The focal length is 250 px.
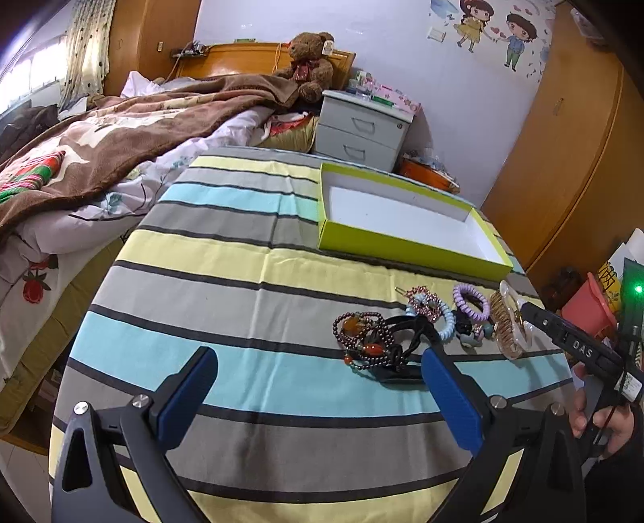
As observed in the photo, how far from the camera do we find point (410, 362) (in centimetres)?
17.9

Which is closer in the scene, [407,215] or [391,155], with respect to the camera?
[407,215]

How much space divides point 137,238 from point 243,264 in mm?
122

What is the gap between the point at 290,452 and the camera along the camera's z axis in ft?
0.39

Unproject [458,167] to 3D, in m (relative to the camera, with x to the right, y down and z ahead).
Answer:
(0.853, -0.665, 1.223)

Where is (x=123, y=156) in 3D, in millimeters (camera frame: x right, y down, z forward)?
(-445, -276, 384)

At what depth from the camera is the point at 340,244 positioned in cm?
24.0

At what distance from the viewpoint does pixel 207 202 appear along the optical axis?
259 mm

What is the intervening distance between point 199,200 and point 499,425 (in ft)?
1.05

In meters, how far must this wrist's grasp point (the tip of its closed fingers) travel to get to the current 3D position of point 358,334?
0.05

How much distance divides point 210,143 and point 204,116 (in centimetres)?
30.8

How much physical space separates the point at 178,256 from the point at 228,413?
144mm

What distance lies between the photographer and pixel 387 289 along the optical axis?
0.752 feet

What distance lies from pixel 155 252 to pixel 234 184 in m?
0.15

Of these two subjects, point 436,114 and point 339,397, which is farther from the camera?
point 436,114

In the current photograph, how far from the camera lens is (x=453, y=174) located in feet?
4.14

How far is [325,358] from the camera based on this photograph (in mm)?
169

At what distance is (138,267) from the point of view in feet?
0.59

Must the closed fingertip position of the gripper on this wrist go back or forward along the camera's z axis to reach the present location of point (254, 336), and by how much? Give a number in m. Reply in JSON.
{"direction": "forward", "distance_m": 0.037}

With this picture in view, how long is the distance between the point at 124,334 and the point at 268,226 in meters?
0.17

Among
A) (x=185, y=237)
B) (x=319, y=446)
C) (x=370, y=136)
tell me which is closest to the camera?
(x=319, y=446)

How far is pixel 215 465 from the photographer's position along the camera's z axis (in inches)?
4.03

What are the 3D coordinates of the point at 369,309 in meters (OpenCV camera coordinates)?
(0.044, 0.028, 0.208)

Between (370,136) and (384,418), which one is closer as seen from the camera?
(384,418)

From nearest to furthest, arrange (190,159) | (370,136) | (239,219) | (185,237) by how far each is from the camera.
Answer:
(185,237)
(239,219)
(190,159)
(370,136)

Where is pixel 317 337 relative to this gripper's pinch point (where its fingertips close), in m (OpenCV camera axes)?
(0.000, 0.010, 0.049)

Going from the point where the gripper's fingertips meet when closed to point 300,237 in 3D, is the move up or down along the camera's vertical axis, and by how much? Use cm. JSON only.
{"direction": "up", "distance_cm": 7.5}
